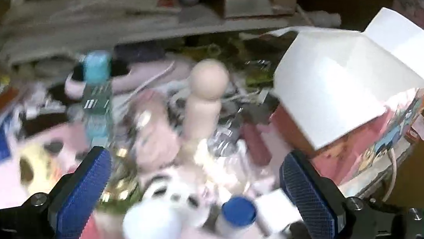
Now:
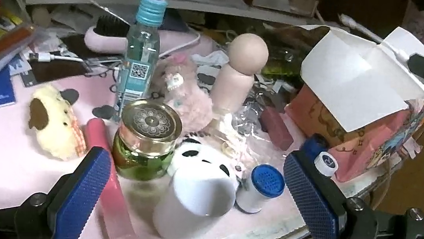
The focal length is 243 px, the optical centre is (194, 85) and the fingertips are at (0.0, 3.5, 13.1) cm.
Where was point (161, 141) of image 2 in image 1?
[125, 182]
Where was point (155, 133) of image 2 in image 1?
[117, 177]
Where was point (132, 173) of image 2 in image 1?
[107, 211]
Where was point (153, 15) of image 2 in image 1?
[98, 72]
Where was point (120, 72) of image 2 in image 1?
[86, 122]
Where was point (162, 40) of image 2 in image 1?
[136, 75]
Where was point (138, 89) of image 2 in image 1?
[102, 137]
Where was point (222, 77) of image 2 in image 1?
[188, 107]
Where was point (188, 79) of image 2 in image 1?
[155, 114]
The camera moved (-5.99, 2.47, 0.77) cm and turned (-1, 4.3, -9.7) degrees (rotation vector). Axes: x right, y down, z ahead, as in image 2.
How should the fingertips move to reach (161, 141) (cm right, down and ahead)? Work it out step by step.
Match in image 1: (125, 182)
Lens distortion: too large to triangulate
Depth by eye: about 15.6 cm
Right of the camera = (x - centre x) * depth / focal length = (161 - 194) * 15.6 / 243 = -2.1 cm
Down from the camera = (y - centre y) * depth / focal length = (141 - 85) * 15.6 / 243 = 3.6 cm
Offset = (right, down, depth) - fingertips = (-2.1, 3.6, 15.6) - (0.0, 3.5, 13.1) = (-2.1, 0.1, 2.5) cm
Would closing now pinch that exact spot? no
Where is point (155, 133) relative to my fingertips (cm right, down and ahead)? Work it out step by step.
Match in image 1: (117, 177)
Lens distortion: too large to triangulate
Depth by eye: about 15.9 cm
Right of the camera = (x - centre x) * depth / focal length = (155 - 194) * 15.9 / 243 = -2.6 cm
Down from the camera = (y - centre y) * depth / focal length = (133 - 85) * 15.9 / 243 = 3.1 cm
Offset = (right, down, depth) - fingertips = (-2.6, 3.1, 15.9) - (0.0, 3.5, 13.1) = (-2.6, -0.4, 2.8) cm
Would closing now pinch that exact spot? no
